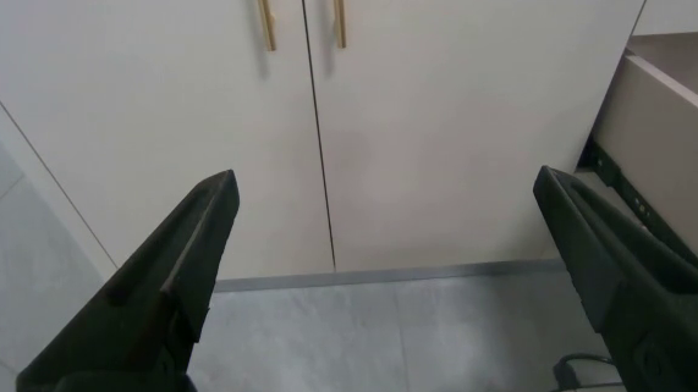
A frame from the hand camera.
depth at the cabinet doors at x=324, y=121 (centimeters)	53.1
the spot at x=466, y=116 range from camera (centimeters)	54.3
the spot at x=149, y=209 camera range (centimeters)	61.1
which nearer the spot at x=278, y=171 or the spot at x=302, y=58	spot at x=302, y=58
the spot at x=254, y=145 depth (centimeters)	55.0
the spot at x=302, y=58 → the cabinet doors at x=324, y=121 length (centimeters)	9.0
